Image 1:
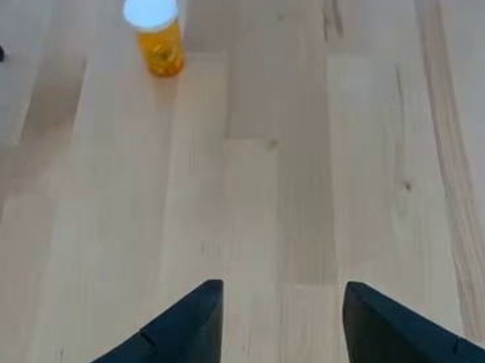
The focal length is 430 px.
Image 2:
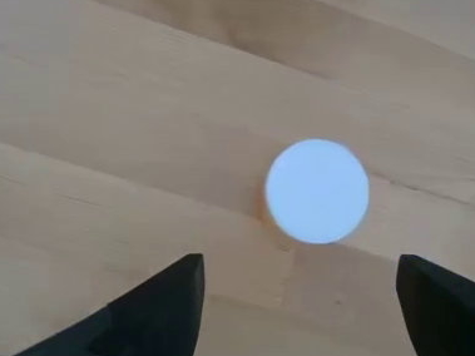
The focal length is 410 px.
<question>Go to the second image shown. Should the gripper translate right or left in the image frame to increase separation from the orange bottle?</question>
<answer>Left</answer>
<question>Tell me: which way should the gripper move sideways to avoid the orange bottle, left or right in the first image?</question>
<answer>Right</answer>
